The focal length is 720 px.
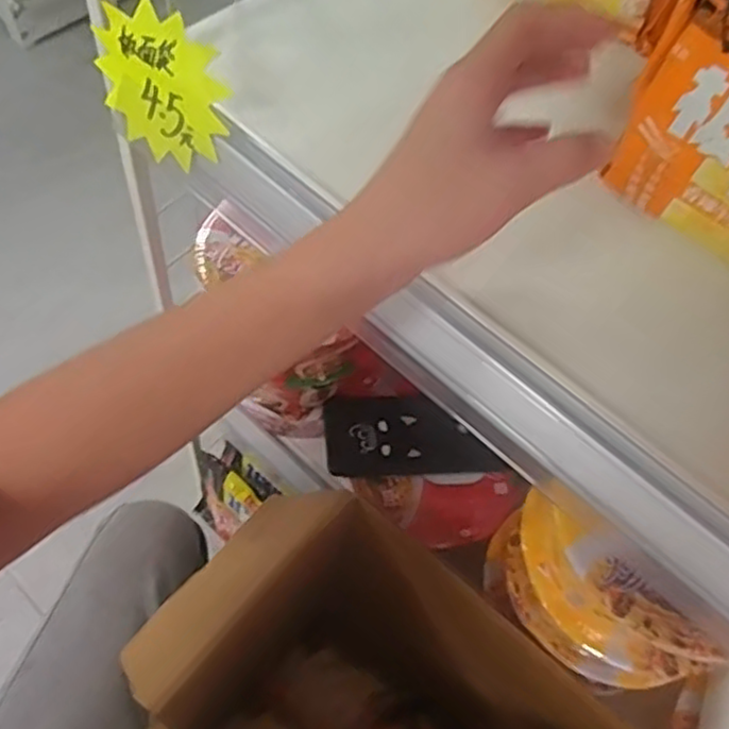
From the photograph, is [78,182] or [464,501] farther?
[78,182]

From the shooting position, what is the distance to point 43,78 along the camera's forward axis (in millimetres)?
1782

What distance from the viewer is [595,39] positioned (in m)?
0.34

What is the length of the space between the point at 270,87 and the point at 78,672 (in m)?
0.46

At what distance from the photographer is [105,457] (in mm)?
326

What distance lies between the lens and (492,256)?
40.2cm

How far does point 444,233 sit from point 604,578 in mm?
231

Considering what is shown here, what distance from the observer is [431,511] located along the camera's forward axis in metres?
0.62

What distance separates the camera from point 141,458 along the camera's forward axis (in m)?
0.34

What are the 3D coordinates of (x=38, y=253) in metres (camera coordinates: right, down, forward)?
(-0.820, -0.272, 1.790)

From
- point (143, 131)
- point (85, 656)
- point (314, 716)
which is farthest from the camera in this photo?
point (314, 716)

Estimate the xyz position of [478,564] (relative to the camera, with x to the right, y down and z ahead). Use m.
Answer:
(0.098, 0.175, 0.611)

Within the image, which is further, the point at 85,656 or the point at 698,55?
the point at 85,656

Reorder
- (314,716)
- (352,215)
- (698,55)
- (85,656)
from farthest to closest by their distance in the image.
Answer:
1. (314,716)
2. (85,656)
3. (698,55)
4. (352,215)

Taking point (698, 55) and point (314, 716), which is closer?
point (698, 55)

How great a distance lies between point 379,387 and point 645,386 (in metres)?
0.33

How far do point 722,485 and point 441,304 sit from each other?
16.5 cm

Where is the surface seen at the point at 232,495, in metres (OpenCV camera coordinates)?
(-0.177, 0.177, 0.931)

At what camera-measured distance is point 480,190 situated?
28.3cm

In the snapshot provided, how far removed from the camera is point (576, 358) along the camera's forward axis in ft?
1.28

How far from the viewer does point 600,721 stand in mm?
526

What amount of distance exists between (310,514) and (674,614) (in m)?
0.28

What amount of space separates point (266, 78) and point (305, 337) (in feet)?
0.69
